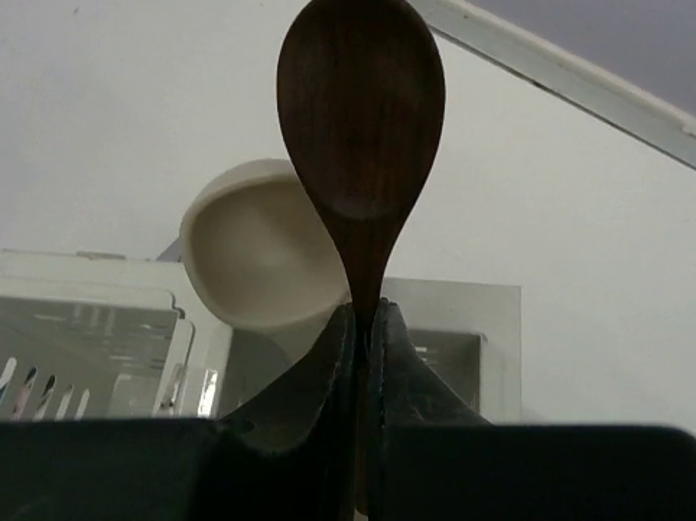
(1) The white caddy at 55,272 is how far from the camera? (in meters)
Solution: It's about 0.187m away.
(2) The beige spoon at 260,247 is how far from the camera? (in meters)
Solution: It's about 0.150m away.
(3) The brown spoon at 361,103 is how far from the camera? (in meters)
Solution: It's about 0.108m away.
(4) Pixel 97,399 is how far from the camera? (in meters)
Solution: It's about 0.261m away.
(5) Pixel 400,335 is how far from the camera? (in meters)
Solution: It's about 0.118m away.
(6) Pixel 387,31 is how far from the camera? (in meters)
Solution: It's about 0.102m away.
